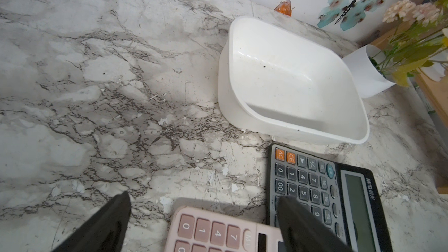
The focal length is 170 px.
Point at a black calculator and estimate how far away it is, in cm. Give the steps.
Pixel: (335, 189)
Edges: (266, 185), (385, 218)
Size in pixels = √((385 - 266)² + (218 - 185)²) = 123 px
Real size ≈ 17.6 cm
Depth = focal length × real size / size in pixels = 170 × 17.6 / 123 = 24.3 cm
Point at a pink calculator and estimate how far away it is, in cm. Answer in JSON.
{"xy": [205, 233], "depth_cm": 18.3}
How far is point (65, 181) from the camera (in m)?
0.17
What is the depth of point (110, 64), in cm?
22.9
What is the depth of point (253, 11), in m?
0.40
